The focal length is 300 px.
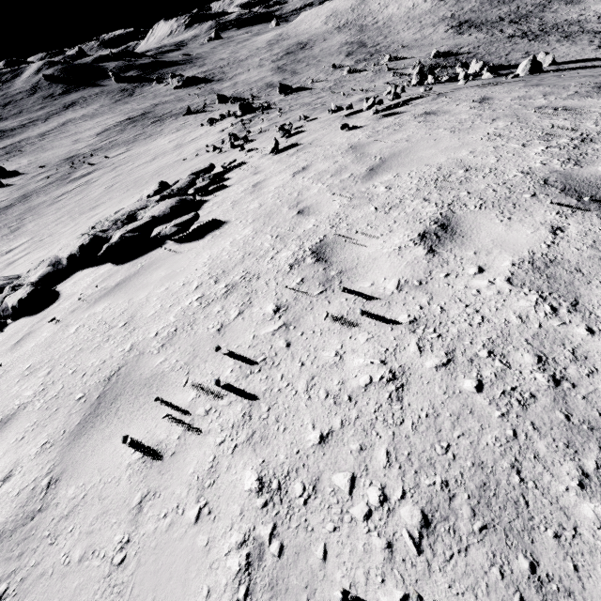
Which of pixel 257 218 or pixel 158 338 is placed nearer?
pixel 158 338

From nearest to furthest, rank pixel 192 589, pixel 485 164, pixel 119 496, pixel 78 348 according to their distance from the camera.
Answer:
pixel 192 589 < pixel 119 496 < pixel 78 348 < pixel 485 164

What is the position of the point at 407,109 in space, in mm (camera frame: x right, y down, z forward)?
(2832, -5078, 7984)

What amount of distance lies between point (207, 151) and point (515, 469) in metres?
19.6

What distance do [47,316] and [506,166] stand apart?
623 cm

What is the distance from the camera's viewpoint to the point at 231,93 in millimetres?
51000

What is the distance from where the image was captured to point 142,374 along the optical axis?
2379mm

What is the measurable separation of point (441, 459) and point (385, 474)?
0.24m

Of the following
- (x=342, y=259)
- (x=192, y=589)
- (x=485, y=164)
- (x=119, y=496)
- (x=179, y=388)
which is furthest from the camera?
(x=485, y=164)

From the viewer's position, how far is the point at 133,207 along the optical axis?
8125mm

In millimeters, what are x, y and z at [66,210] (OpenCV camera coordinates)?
(-14558, -5572, 18672)

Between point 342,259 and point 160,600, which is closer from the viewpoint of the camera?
point 160,600

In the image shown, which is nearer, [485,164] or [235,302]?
[235,302]

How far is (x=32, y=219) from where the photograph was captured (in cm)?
1950

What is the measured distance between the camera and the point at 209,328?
257 centimetres

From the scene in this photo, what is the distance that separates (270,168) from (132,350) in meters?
6.03

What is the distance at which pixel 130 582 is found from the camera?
1.22m

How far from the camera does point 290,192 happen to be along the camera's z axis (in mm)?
5047

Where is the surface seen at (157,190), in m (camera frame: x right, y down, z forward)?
(-4.20, -3.23, 8.80)

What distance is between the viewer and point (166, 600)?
1.13 metres

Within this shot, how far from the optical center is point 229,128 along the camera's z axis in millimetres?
25438

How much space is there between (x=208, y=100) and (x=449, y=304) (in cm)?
6005

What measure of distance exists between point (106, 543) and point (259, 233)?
3363 mm
